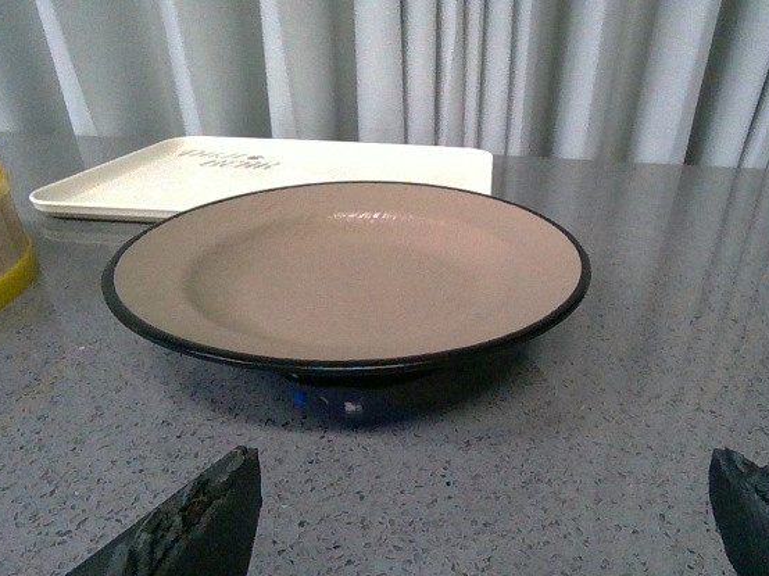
sideways move needed to align with the plate at (324, 278)?
Answer: I'd say 67 mm left.
remaining end effector advance to the plate at (324, 278)?
Answer: It's 210 mm.
